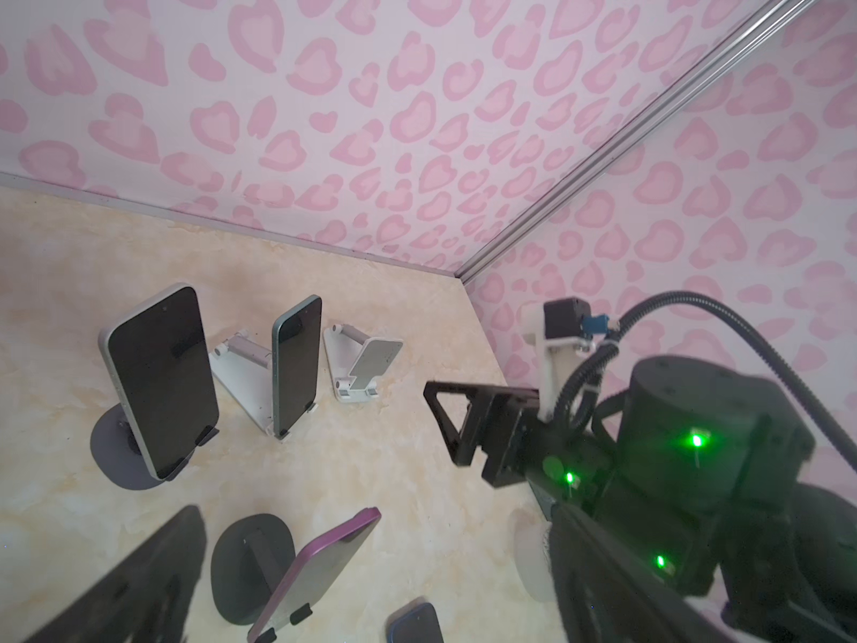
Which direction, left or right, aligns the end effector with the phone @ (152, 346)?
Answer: Left.
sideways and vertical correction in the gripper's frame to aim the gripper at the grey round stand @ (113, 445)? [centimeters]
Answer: 24 cm left, 15 cm down.
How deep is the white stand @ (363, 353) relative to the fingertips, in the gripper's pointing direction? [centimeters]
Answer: 33 cm.
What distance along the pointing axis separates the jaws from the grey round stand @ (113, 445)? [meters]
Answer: 0.18 m.
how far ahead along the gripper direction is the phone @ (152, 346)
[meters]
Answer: 0.15 m.
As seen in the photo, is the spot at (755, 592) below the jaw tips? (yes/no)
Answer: Yes.
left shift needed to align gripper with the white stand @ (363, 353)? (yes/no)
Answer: Yes.
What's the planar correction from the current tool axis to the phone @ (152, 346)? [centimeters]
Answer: 15 cm left, 4 cm down.
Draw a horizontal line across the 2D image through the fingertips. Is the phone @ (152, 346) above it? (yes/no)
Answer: Yes.
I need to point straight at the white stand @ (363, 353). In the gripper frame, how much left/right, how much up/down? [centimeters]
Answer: 2 cm left, 16 cm down.
